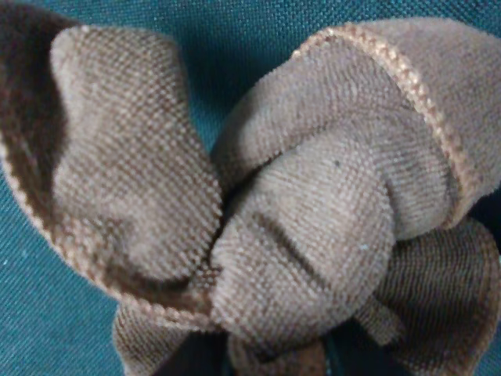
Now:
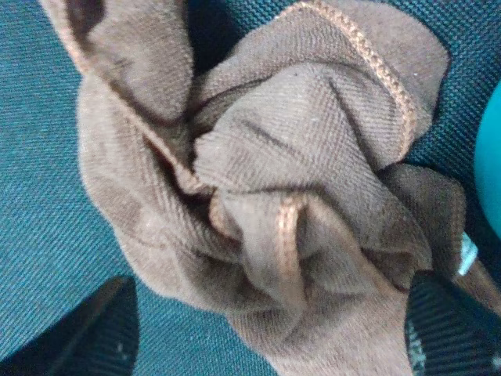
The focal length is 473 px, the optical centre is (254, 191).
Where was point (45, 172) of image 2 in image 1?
hidden
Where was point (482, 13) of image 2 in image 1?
out of view
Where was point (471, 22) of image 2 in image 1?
out of view
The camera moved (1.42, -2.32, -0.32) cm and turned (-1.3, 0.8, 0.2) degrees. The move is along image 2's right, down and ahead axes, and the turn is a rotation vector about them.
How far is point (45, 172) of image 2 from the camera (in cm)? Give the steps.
In image 1: hidden, so can't triangulate
Depth ≈ 19.4 cm
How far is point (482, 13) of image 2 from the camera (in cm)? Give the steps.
In image 1: out of view, so can't triangulate
Depth ≈ 16.2 cm
